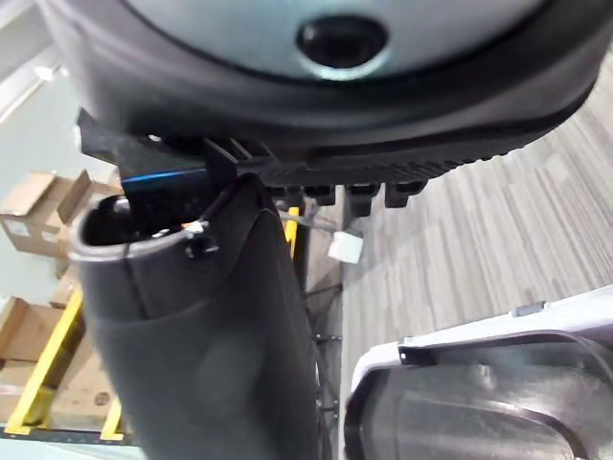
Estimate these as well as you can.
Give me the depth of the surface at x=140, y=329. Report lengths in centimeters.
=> The surface at x=140, y=329 sits about 4.9 cm away.
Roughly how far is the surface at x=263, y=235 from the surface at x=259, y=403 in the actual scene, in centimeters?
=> 3.6 cm
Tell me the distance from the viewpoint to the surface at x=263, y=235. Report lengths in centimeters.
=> The surface at x=263, y=235 sits about 6.4 cm away.
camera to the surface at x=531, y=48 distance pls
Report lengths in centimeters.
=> Somewhere near 4.4 cm.
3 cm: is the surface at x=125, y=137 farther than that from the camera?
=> Yes.
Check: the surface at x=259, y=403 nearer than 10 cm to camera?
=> Yes.
